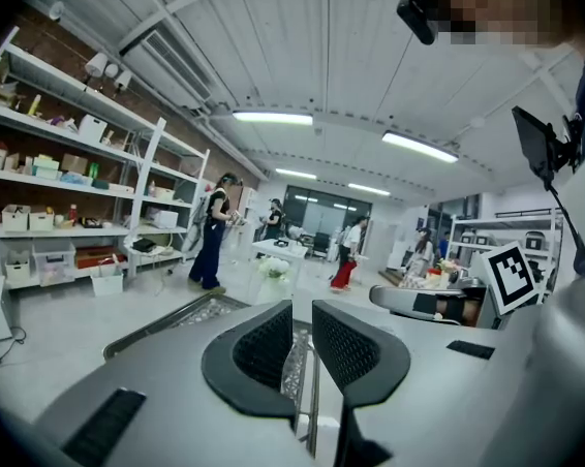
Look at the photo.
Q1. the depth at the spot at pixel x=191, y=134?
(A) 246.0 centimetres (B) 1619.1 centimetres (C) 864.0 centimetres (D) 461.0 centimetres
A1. A

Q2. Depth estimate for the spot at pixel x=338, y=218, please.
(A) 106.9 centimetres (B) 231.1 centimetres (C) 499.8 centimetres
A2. C

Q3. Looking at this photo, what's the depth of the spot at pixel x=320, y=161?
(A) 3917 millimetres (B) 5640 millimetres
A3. A

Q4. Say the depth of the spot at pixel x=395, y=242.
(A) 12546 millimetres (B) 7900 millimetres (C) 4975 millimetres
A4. C

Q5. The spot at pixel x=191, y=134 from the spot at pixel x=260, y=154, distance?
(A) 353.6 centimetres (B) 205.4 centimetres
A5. B

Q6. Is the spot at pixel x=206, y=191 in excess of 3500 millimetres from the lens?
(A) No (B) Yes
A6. A

